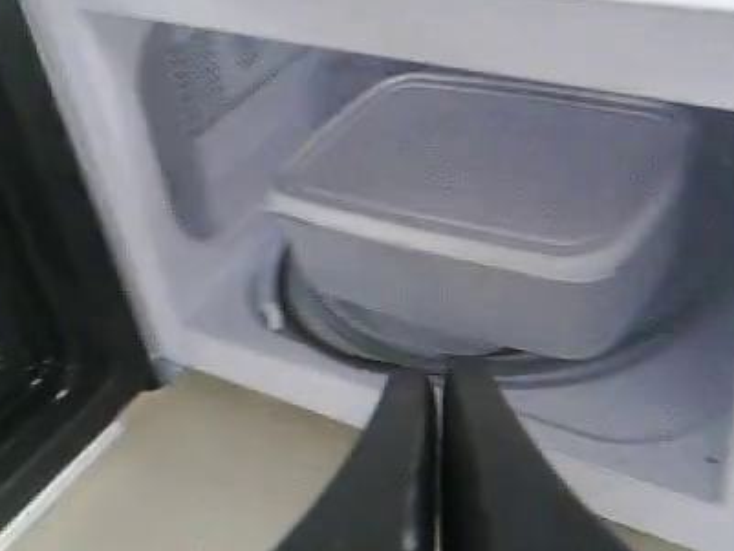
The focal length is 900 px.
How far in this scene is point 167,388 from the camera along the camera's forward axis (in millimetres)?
514

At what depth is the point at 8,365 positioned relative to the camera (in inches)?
16.84

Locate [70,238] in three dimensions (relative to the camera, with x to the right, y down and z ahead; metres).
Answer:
(-0.133, -0.017, 0.420)

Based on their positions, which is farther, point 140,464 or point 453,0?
point 140,464

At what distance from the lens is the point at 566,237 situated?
1.220ft

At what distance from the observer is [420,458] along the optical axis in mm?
93

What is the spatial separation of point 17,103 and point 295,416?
0.680ft

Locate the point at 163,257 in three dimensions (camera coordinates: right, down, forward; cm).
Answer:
(-10.0, -1.0, 45.8)

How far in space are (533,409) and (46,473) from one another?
22.7 centimetres

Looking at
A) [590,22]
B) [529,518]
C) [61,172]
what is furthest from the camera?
[61,172]

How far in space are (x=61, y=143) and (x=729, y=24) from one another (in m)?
0.287

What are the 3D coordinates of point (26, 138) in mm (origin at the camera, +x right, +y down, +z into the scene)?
(-142, -58, 388)

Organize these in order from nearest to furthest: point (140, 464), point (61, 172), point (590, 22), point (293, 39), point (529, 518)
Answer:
point (529, 518), point (590, 22), point (293, 39), point (61, 172), point (140, 464)

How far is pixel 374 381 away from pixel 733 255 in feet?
0.605

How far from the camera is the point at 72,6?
0.366m

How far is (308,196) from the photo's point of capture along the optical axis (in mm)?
430

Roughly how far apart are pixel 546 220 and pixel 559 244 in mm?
19

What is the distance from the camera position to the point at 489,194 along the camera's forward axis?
16.06 inches

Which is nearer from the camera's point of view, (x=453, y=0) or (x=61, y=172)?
(x=453, y=0)

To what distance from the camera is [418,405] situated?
0.339ft

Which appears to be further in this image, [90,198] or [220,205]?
[220,205]

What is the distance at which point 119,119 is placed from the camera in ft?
1.342

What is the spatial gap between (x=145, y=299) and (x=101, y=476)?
3.52 inches
